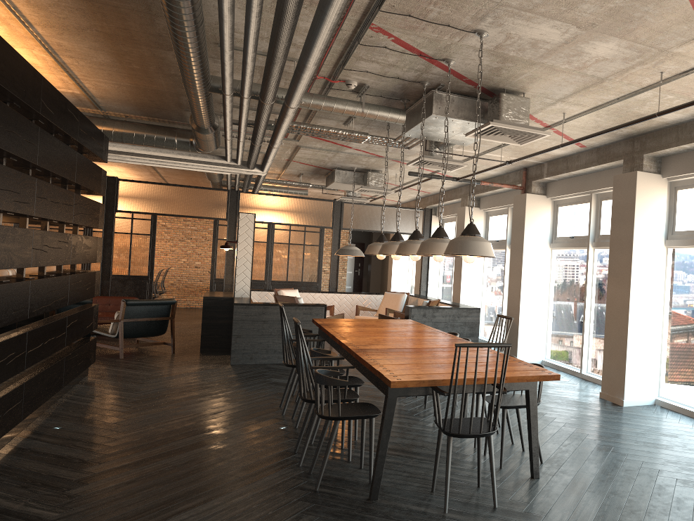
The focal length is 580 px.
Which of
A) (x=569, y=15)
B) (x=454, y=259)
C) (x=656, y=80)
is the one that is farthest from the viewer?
(x=454, y=259)

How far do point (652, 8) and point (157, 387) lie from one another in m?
6.20

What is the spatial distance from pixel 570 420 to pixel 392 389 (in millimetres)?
2629

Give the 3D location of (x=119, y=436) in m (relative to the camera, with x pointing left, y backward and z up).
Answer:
(1.69, -5.37, -1.39)

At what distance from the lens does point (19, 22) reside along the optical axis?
5303 mm

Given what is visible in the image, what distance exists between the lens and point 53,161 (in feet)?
19.0

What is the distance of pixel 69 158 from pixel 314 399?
3413mm

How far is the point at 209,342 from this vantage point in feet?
32.0

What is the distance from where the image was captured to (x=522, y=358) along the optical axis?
8.73 meters

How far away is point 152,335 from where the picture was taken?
9572mm

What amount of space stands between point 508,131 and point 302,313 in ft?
15.0

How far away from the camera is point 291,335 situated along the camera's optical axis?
627 cm

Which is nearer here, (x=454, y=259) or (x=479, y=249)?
(x=479, y=249)

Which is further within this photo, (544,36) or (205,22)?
(205,22)

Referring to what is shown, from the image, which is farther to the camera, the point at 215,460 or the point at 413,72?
the point at 413,72

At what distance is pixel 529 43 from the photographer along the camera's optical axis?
4.02m

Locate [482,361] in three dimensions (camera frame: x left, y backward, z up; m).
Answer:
(-0.96, -4.20, -0.74)

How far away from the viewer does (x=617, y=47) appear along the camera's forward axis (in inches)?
150

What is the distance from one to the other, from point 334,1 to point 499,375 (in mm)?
2333

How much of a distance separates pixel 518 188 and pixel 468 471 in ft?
18.6

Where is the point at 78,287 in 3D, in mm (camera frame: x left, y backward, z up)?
(2531, -6946, -279)

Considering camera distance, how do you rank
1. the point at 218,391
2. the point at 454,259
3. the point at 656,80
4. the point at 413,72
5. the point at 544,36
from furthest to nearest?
1. the point at 454,259
2. the point at 218,391
3. the point at 413,72
4. the point at 656,80
5. the point at 544,36

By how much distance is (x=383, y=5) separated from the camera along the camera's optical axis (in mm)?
3825
